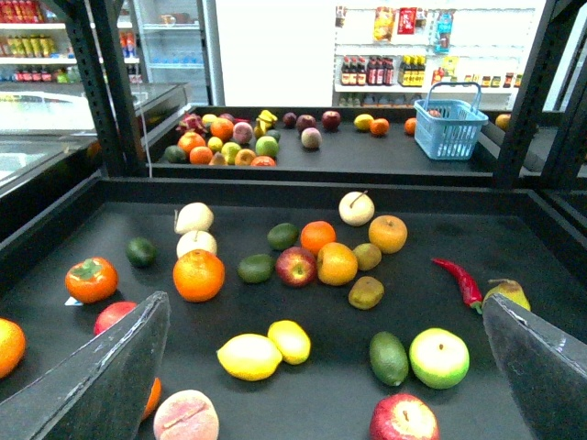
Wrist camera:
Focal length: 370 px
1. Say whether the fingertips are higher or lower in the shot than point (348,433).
In the shot, the fingertips appear higher than point (348,433).
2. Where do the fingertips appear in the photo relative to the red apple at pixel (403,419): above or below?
In the photo, the fingertips are above the red apple at pixel (403,419).
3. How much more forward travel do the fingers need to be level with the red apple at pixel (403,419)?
It's 7.3 in.
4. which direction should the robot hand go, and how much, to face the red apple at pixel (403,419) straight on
About 4.9 in right and 13.9 in down.
